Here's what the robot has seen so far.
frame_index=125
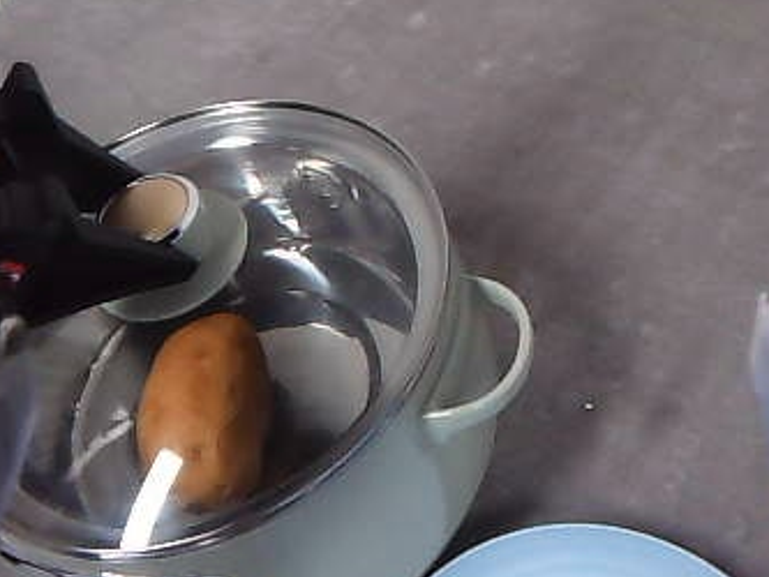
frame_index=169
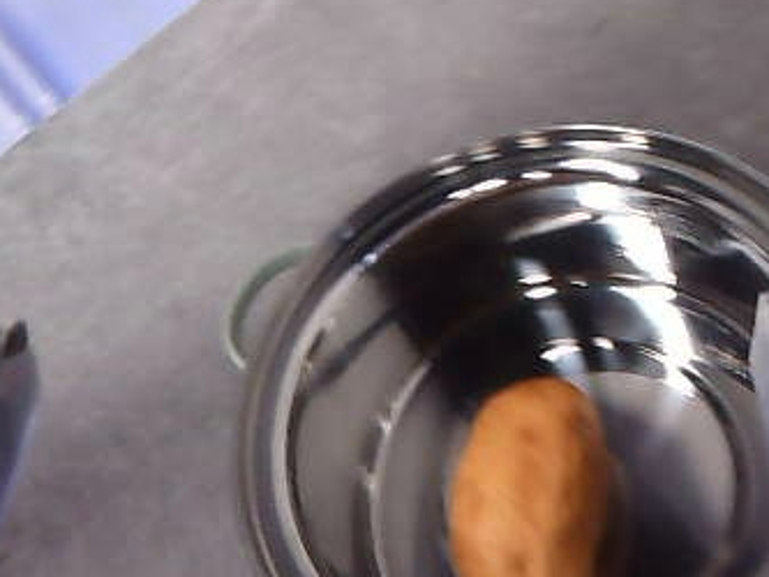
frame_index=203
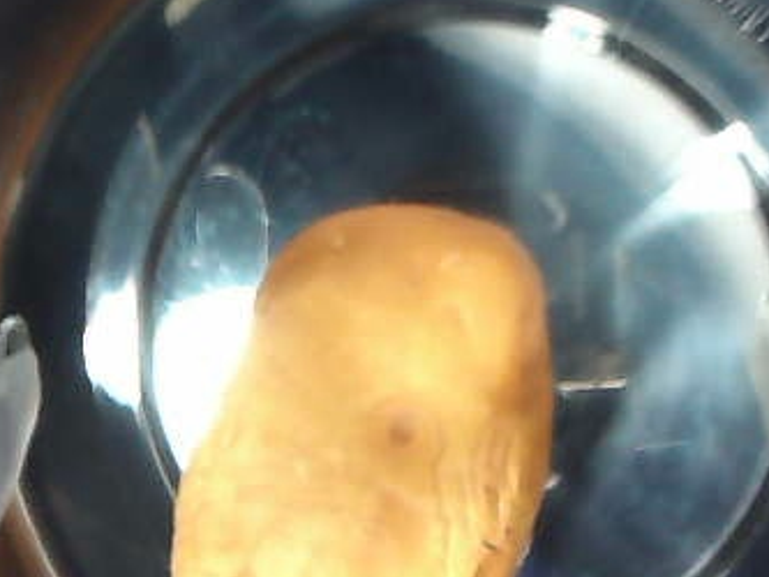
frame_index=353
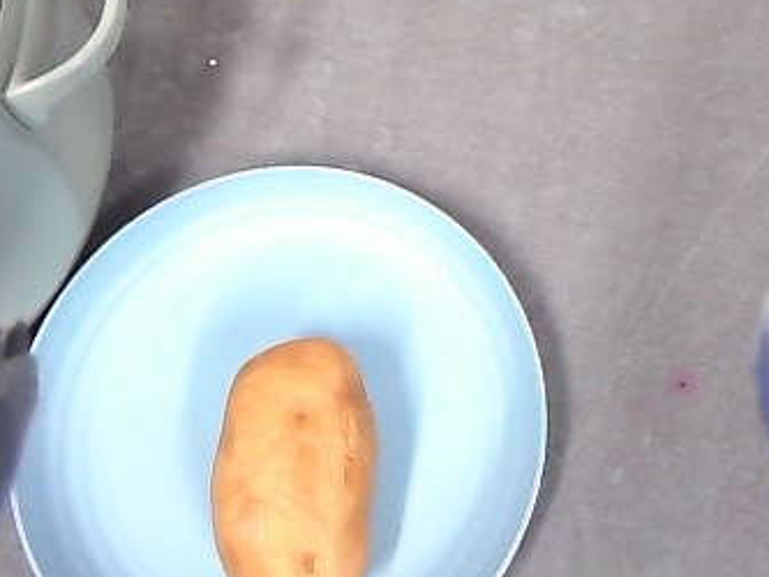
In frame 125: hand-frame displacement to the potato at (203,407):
9 cm left, 20 cm down, 28 cm forward
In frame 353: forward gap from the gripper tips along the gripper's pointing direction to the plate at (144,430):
23 cm
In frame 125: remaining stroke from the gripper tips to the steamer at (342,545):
22 cm
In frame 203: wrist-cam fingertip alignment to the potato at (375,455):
0 cm left, 2 cm down
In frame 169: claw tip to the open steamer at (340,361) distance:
33 cm
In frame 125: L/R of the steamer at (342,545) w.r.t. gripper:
Left
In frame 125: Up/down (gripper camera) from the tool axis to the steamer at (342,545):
Down
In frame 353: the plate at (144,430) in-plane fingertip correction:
10 cm left, 18 cm down
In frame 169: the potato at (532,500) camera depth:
38 cm
